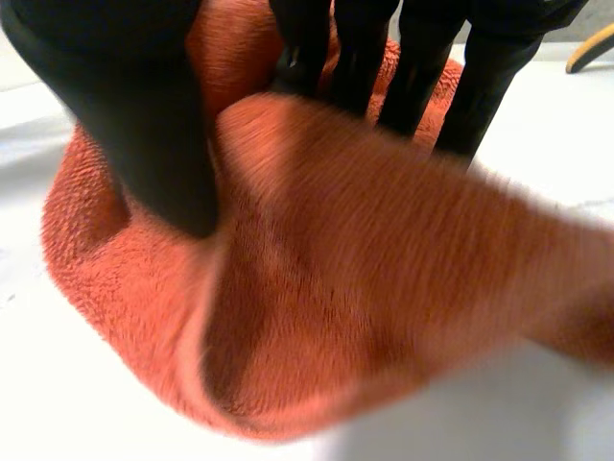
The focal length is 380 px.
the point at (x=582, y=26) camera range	53 centimeters
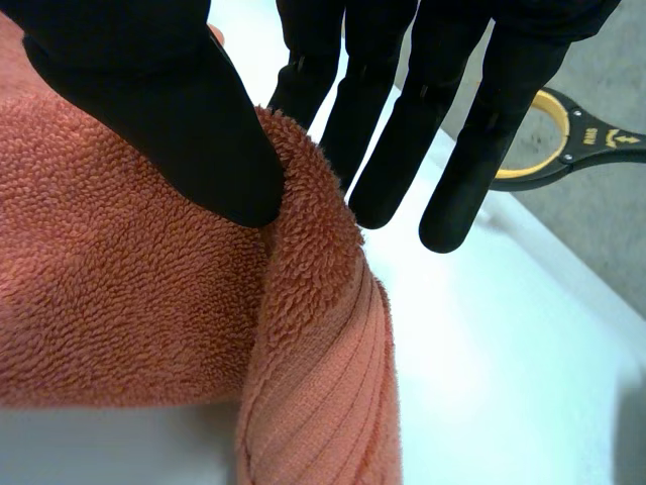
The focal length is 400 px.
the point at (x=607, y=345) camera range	39 centimeters
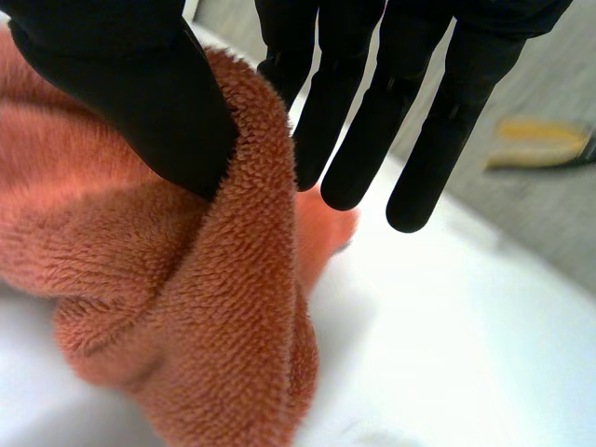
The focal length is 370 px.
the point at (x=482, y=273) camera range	40 centimeters
